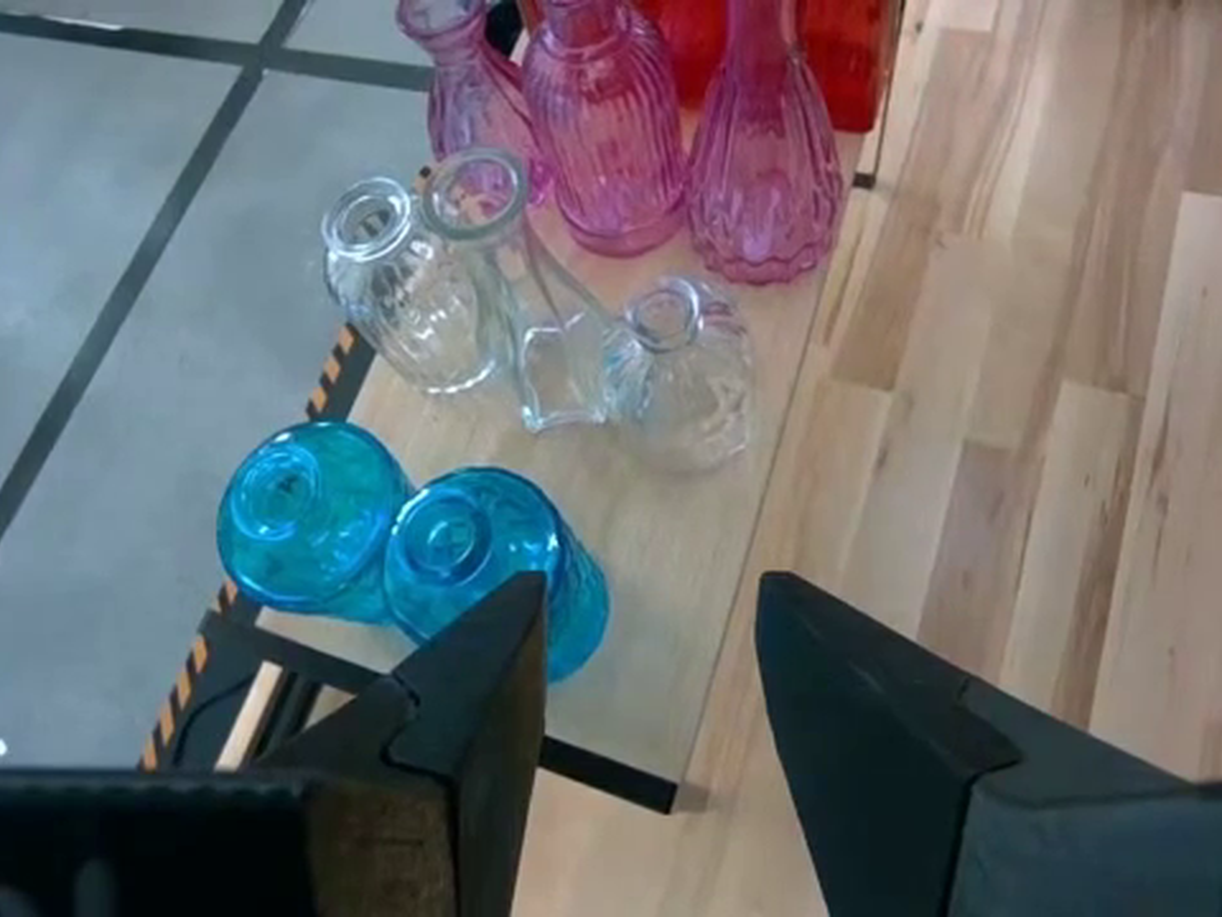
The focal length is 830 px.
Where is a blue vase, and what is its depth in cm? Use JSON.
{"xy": [319, 487], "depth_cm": 27.8}
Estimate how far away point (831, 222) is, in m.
0.358
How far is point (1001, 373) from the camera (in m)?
0.484
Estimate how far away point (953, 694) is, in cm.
7.2
